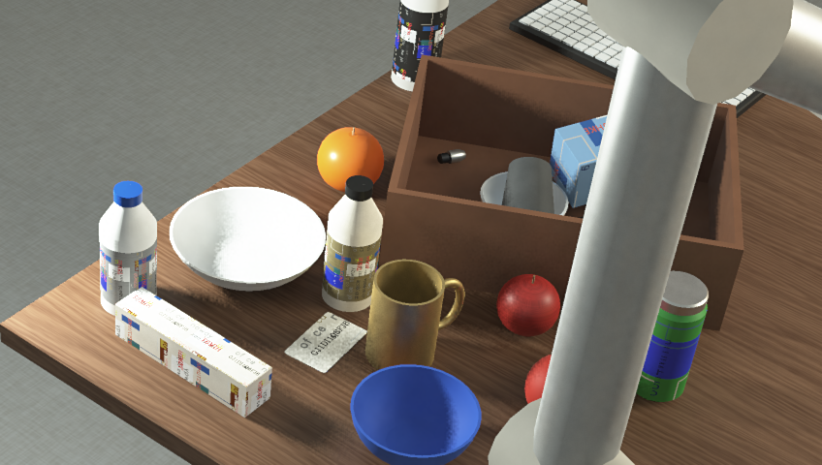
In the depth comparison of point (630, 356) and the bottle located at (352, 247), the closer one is point (630, 356).
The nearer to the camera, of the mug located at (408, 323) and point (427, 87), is the mug located at (408, 323).
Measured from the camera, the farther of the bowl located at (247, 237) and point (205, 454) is the bowl located at (247, 237).
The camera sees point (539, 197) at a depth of 1.82 meters.
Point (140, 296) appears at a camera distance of 1.69 meters.
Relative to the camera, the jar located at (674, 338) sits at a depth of 1.65 meters.
